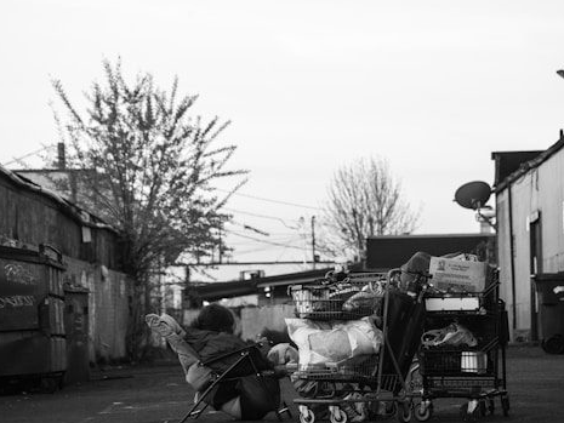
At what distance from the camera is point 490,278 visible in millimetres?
11957

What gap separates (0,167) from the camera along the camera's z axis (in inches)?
896

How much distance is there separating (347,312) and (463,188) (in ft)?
85.4

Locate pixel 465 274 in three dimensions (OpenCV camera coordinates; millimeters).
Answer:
(1643, 566, 11774)

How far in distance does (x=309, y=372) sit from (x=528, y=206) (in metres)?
23.2

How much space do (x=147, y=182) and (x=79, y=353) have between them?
13.9 metres

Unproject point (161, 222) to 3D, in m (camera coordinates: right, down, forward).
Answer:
(-3.09, 0.28, 33.90)

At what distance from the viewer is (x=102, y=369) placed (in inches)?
1105

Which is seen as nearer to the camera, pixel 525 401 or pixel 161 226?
pixel 525 401

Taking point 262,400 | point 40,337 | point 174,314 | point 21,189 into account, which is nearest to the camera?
point 262,400

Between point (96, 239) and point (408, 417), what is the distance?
2183cm

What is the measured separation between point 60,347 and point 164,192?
53.3ft

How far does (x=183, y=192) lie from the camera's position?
34.4 meters

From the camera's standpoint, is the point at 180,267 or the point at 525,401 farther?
the point at 180,267

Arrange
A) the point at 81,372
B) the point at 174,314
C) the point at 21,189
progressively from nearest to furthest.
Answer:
1. the point at 81,372
2. the point at 21,189
3. the point at 174,314

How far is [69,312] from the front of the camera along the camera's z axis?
19957mm

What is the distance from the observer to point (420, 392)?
1173cm

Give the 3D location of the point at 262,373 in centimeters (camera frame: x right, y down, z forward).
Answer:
(-18, 149, 1205)

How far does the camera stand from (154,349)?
34708mm

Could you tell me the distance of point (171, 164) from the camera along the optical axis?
34.5 m

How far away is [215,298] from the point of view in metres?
61.1

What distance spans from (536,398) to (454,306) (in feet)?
8.96
